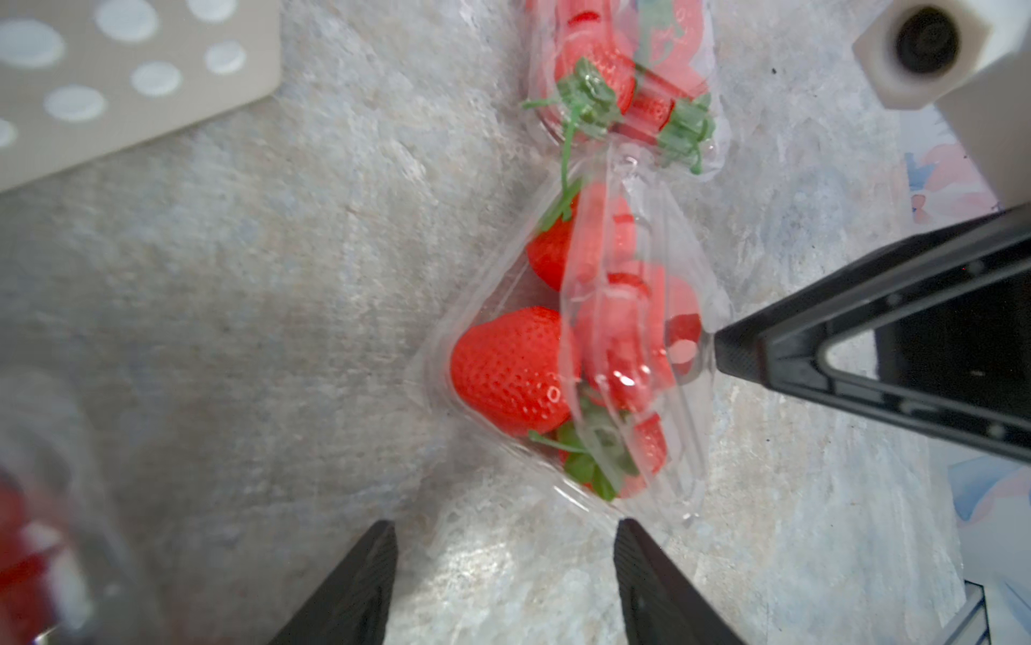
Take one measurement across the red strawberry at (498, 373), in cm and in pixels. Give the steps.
Actual size ≈ 3.3 cm
Endpoints: (451, 377), (559, 369)
Apparent size = √((559 − 451)² + (377 − 369)²) = 108 px
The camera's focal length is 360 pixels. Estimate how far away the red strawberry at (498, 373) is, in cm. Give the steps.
Distance = focal length × actual size / apparent size = 360 × 3.3 / 108 = 11.0 cm
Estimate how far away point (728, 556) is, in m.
0.195
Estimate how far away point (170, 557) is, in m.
0.088
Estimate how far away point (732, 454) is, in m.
0.206
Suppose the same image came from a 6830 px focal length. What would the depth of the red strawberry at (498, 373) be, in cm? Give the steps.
Distance = focal length × actual size / apparent size = 6830 × 3.3 / 108 = 208.7 cm
